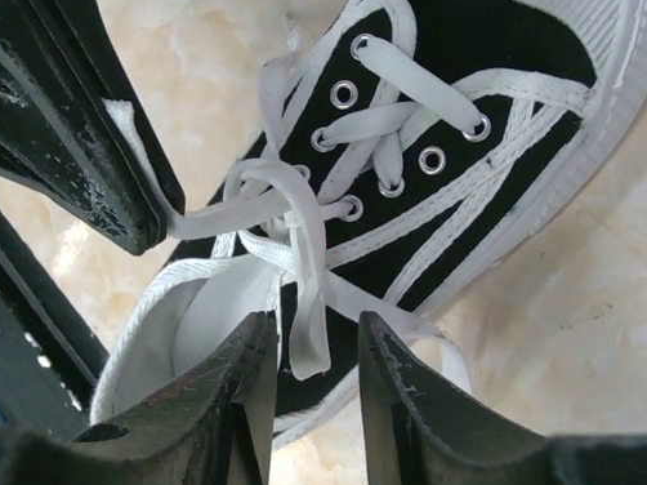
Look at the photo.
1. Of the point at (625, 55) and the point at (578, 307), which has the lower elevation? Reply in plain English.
The point at (578, 307) is lower.
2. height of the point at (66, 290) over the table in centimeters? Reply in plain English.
Its height is 0.0 centimetres.
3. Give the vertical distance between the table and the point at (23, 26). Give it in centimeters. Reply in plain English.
Its height is 14.4 centimetres.
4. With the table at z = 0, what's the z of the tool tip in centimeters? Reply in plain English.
The tips are 8.1 centimetres up.
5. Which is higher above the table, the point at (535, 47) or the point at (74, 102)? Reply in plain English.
The point at (74, 102) is higher.
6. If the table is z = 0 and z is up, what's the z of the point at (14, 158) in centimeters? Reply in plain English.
Its height is 12.9 centimetres.
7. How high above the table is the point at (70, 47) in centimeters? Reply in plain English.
Its height is 13.5 centimetres.
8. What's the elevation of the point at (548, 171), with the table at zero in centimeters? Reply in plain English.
Its height is 3.5 centimetres.
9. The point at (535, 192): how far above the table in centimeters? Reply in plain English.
It's 3.4 centimetres up.
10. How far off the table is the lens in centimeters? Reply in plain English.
The camera is at 21.0 centimetres.
